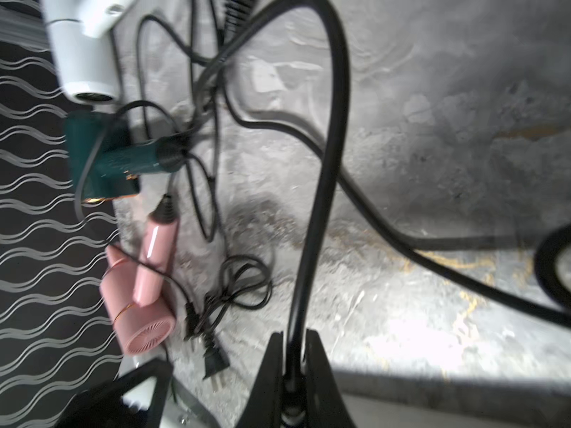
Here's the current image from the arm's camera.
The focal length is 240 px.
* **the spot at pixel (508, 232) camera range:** 98 millimetres
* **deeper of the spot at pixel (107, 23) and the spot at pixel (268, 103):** The spot at pixel (107, 23)
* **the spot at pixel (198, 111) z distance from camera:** 227 millimetres
